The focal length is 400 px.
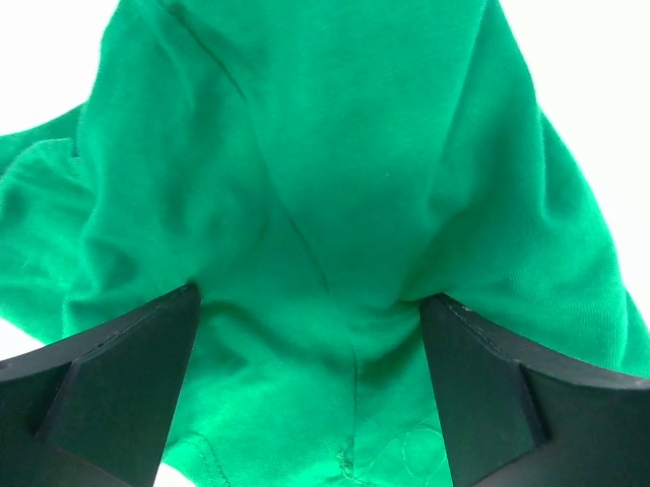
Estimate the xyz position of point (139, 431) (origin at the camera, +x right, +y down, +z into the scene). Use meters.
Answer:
(-0.048, 0.048, 0.103)

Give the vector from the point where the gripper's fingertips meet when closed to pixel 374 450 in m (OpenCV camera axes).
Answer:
(0.027, 0.066, 0.012)

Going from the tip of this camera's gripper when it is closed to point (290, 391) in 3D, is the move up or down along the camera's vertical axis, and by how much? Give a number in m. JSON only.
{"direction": "down", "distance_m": 0.038}

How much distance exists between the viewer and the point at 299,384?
15.3cm

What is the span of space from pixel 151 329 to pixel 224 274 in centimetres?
3.2

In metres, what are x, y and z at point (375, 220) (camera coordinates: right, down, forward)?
(0.017, -0.009, 0.127)

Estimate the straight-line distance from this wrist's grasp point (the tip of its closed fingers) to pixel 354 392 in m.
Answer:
0.043

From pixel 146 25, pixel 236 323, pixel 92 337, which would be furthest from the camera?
pixel 236 323

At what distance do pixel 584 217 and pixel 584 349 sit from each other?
4.5 centimetres

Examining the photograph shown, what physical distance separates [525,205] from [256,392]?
11.7 cm

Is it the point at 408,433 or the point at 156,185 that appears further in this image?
the point at 408,433

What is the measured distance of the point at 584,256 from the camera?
5.03 inches

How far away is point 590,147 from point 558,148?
1.3 cm

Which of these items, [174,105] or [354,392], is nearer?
[174,105]

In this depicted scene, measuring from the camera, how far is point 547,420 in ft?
0.209

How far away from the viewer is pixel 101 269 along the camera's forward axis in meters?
0.136

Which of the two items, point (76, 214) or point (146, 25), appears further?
point (76, 214)

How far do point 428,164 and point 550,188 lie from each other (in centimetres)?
4.1

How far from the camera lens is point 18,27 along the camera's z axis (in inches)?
5.13

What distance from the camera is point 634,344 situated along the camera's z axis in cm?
14.2

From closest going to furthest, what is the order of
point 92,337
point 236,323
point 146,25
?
point 92,337 → point 146,25 → point 236,323

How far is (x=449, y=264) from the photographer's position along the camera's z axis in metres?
0.130

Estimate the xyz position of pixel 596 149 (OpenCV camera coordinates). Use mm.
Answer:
(89, -33, 127)

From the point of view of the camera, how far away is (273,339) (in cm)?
14.6

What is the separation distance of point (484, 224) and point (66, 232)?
0.493 ft

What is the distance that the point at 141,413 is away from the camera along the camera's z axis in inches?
4.11

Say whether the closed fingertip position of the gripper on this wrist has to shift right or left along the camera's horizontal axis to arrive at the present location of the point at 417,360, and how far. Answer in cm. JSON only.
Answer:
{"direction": "right", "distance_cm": 4.1}
